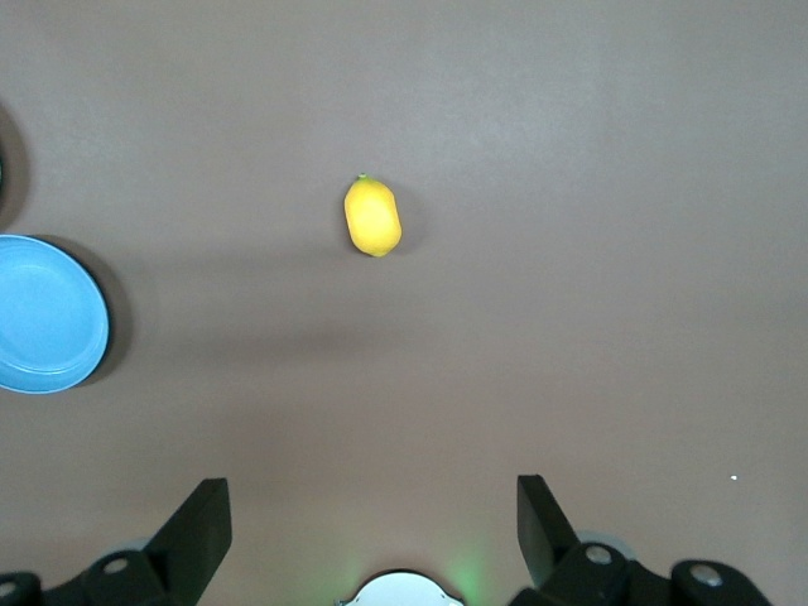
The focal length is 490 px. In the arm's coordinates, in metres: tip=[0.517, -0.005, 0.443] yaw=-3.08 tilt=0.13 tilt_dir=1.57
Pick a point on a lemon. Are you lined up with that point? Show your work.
Lemon: pixel (374, 226)
Going straight down, the gripper lands at: (397, 265)
Offset right in the picture ≈ -0.023 m
Offset up in the picture ≈ 0.053 m
Picture right, in the arm's axes = (cos(yaw), sin(yaw)) = (cos(-3.08), sin(-3.08)) = (-0.998, -0.062)
Picture up, in the arm's axes = (-sin(yaw), cos(yaw)) = (0.062, -0.998)
Move = offset right × picture right + offset up × picture up = -0.023 × (-0.998, -0.062) + 0.053 × (0.062, -0.998) = (0.026, -0.051) m
New position = tip + move = (0.517, -0.005) + (0.026, -0.051) = (0.543, -0.056) m
Distance to move = √(0.026² + (-0.051)²) = 0.057 m
Lined up (within 0.02 m)? 0.057 ≥ 0.02, so no
